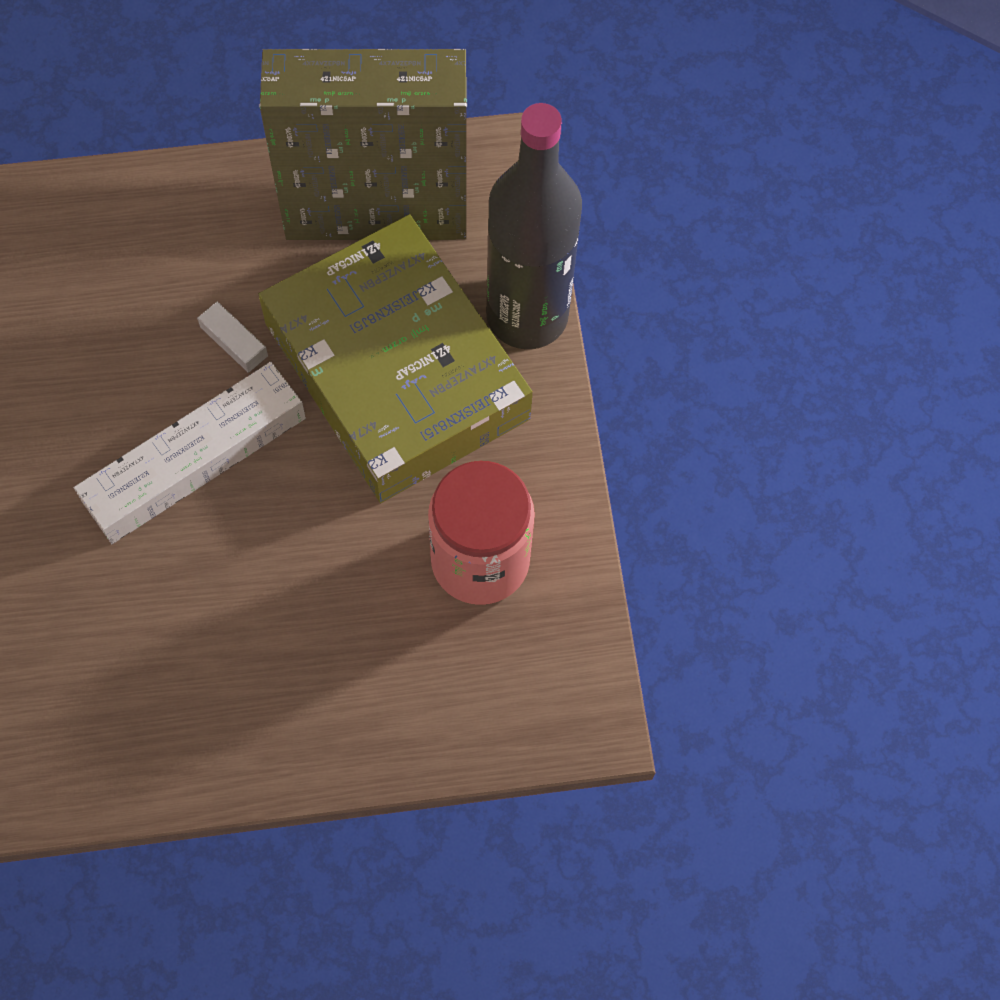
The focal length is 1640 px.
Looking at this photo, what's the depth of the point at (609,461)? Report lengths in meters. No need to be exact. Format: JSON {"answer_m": 2.4}
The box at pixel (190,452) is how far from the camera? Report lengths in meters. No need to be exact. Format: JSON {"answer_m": 1.4}
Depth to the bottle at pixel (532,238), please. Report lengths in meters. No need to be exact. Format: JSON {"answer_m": 1.3}
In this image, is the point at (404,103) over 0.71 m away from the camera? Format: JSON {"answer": true}
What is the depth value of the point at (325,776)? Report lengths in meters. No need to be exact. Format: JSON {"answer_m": 1.3}
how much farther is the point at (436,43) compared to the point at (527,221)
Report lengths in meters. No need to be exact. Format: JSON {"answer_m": 1.3}
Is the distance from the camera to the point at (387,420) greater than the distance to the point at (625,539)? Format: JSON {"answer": false}
